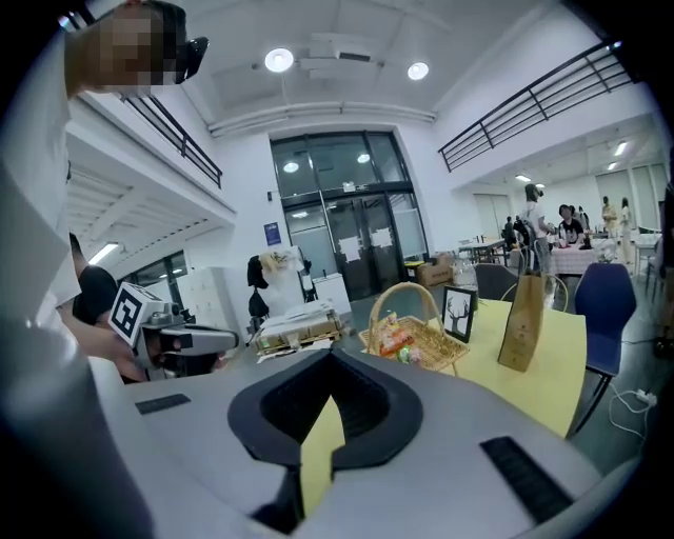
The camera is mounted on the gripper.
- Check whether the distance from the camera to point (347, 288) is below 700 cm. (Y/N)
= Y
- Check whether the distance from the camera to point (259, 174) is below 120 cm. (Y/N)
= N
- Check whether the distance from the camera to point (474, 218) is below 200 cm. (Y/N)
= N
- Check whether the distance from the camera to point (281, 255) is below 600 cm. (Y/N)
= Y
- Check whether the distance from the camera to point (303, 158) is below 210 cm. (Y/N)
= N
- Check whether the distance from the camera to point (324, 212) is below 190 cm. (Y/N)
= N
